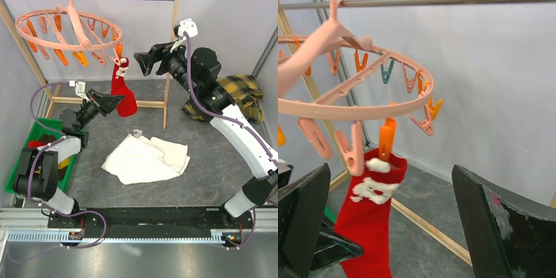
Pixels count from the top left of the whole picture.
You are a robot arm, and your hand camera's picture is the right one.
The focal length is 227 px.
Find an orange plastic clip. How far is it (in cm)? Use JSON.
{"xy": [387, 138], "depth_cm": 27.6}
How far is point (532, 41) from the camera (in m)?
0.40
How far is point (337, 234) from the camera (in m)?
0.31
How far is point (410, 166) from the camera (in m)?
0.82
